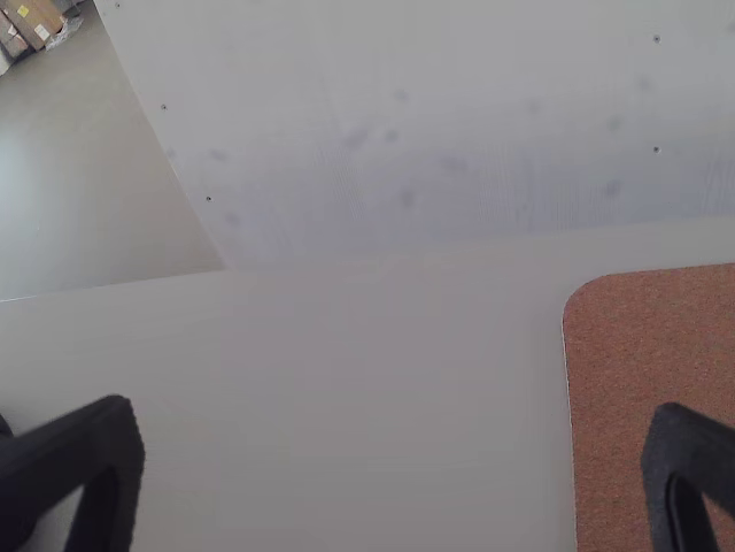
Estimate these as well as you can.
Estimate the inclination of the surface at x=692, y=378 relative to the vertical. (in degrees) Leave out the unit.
90
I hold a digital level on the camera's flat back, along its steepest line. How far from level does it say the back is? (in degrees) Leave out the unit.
46
